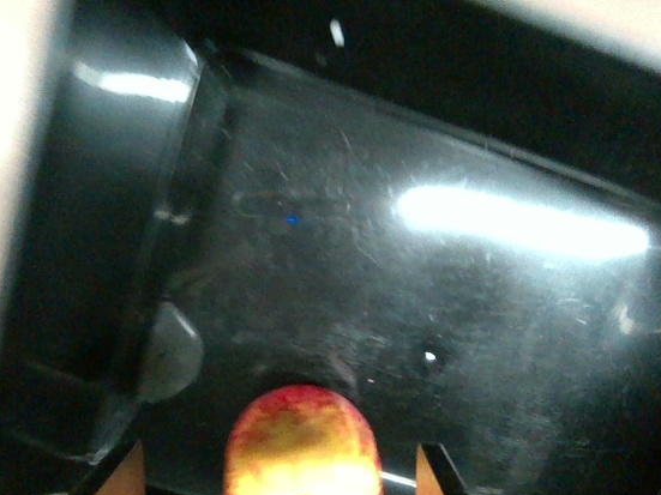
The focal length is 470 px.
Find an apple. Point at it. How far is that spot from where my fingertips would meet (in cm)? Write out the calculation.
Where the fingertips would meet: at (280, 468), depth: about 16.4 cm
Apple: at (301, 474), depth: about 17.5 cm
Ahead = object depth - fingertip depth = 17.5 - 16.4 = 1.1 cm
Right of the fingertips: about 0.7 cm
Down from the fingertips: about 0.6 cm
Total distance = sqrt(ahead^2 + right^2 + down^2) = sqrt(1.1^2 + 0.7^2 + 0.6^2) = 1.4 cm
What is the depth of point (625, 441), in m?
0.245
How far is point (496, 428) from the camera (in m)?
0.242
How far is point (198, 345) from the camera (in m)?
0.231
